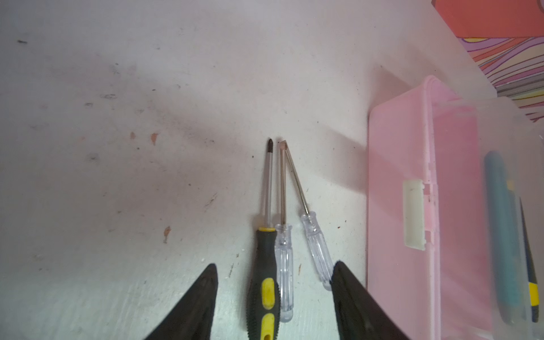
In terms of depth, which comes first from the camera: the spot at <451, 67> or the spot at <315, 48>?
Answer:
the spot at <315, 48>
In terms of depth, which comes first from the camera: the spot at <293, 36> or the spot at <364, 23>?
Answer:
the spot at <293, 36>
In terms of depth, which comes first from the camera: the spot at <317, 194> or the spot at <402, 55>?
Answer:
the spot at <317, 194>
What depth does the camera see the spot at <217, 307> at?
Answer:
14.6 cm
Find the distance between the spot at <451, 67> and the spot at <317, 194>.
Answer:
46.2 cm
